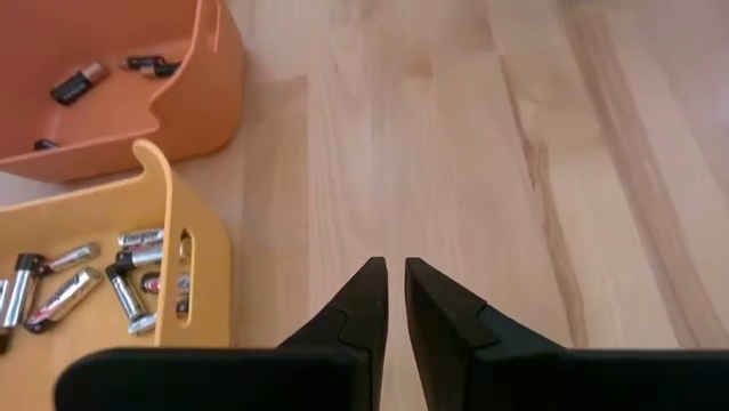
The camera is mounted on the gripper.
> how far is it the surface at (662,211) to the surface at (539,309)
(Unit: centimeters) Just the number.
8.7
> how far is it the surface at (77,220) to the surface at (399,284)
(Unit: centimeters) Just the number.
21.2
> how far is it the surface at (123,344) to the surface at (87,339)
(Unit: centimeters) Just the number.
2.8
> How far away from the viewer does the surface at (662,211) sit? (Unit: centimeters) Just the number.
19.6
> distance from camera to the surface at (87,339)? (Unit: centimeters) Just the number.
23.2
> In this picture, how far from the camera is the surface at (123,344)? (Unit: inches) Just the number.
8.9
